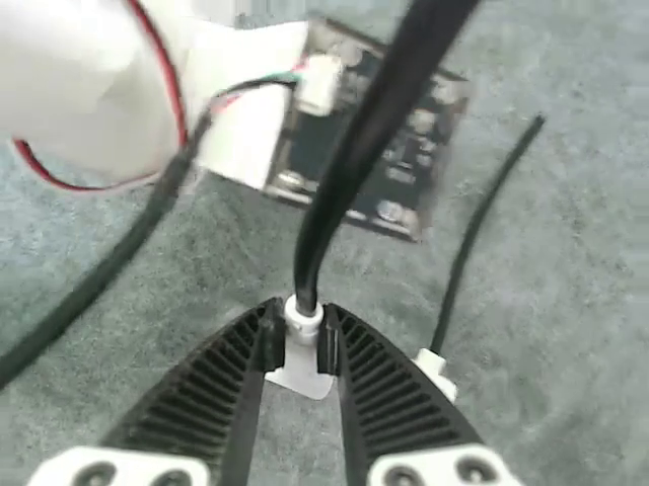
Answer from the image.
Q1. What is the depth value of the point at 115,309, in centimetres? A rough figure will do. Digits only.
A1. 21

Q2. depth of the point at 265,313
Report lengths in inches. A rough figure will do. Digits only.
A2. 5

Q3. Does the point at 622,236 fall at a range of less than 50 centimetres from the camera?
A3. yes

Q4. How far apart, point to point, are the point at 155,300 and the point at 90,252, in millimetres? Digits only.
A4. 36

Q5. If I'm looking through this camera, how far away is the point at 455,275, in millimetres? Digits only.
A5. 223

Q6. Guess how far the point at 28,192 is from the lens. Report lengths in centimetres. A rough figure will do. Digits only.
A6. 21

